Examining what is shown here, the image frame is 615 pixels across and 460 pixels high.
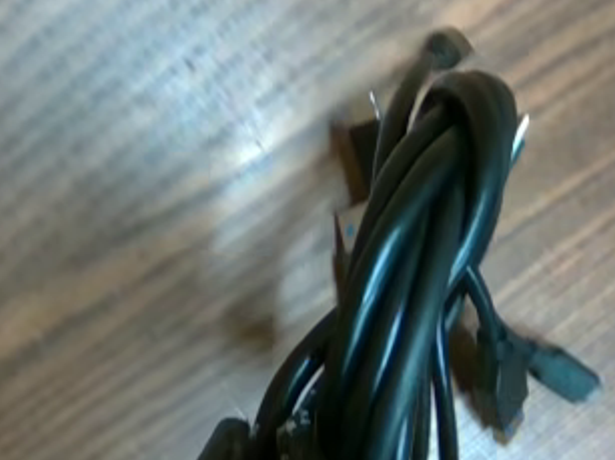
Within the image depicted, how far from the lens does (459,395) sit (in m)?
0.207

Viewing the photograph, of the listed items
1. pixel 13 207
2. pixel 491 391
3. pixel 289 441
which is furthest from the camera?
pixel 491 391

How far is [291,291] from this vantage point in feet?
0.628

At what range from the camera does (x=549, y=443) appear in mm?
216

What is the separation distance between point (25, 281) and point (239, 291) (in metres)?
0.059

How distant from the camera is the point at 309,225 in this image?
0.628 feet

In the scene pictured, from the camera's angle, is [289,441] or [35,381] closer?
[289,441]

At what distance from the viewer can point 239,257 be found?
0.187 metres

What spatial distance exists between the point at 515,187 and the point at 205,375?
11.1 cm

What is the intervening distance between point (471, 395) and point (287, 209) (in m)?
0.084

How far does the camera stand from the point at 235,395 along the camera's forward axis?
190mm

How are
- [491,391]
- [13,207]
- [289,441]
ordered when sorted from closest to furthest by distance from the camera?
[289,441], [13,207], [491,391]

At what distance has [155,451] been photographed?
0.185 meters

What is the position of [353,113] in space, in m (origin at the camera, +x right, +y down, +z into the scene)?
(0.013, -0.034, 0.192)

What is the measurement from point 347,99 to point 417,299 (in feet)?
0.358

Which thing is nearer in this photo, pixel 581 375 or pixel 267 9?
pixel 267 9

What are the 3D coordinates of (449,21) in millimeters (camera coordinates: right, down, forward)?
(43, -63, 198)

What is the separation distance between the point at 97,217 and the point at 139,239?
0.042 feet

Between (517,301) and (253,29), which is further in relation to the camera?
(517,301)

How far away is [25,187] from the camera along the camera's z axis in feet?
0.563

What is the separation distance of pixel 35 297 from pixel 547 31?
17.3 cm

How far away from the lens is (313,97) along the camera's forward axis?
0.621ft

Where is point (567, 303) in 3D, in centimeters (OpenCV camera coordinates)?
(8.4, 2.4, 21.4)
